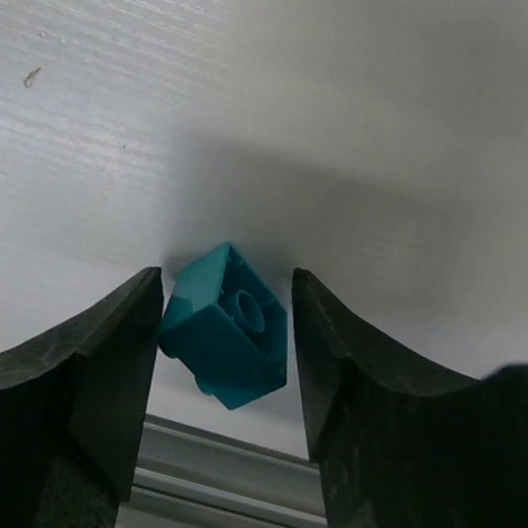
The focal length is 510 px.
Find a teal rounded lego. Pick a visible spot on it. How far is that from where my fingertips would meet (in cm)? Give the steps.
Where the fingertips would meet: at (225, 280), depth ≈ 14.9 cm
Teal rounded lego: at (224, 328), depth ≈ 12.2 cm
Forward = object depth - fingertip depth = 12.2 - 14.9 = -2.7 cm
Right of the fingertips ≈ 0.1 cm
Down from the fingertips ≈ 0.8 cm
Straight-line distance = sqrt(forward^2 + right^2 + down^2) = sqrt((-2.7)^2 + 0.1^2 + 0.8^2) = 2.8 cm
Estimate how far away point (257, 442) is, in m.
0.183
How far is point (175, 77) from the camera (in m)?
0.127
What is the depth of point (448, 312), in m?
0.151
